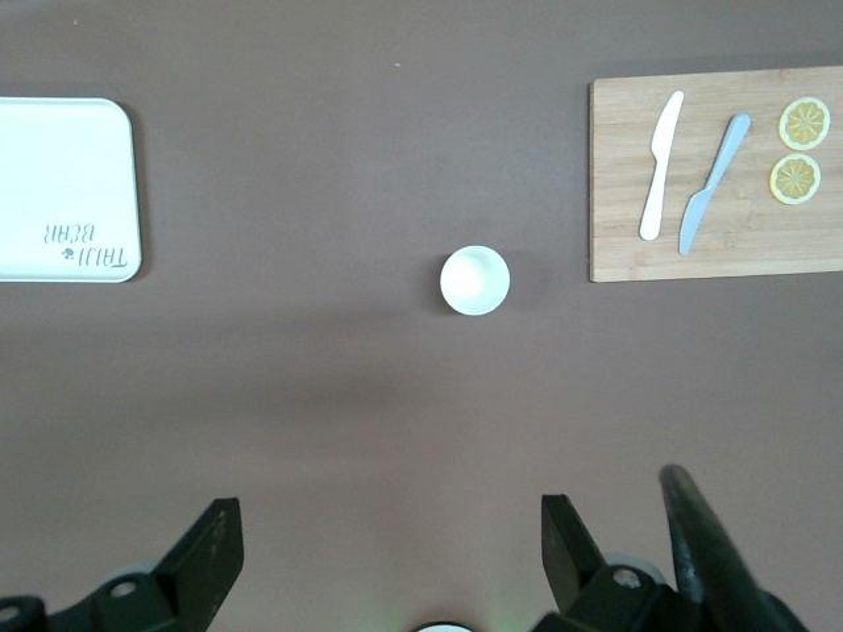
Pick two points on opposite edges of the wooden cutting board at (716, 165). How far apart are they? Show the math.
True size ≈ 23.7 cm
Opposite edges: (712, 74), (721, 275)
Size in the image = √((721 − 712)² + (275 − 74)²) = 201 px
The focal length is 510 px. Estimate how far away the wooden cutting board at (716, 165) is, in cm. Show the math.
Distance from the camera = focal length × true size ÷ size in the image = 510 × 23.7 ÷ 201 = 60.1 cm
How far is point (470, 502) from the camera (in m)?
0.692
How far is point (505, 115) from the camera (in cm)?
61.1
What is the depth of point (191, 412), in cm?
67.5
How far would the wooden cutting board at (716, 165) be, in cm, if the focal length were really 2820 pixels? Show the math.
Distance from the camera = focal length × true size ÷ size in the image = 2820 × 23.7 ÷ 201 = 332.5 cm
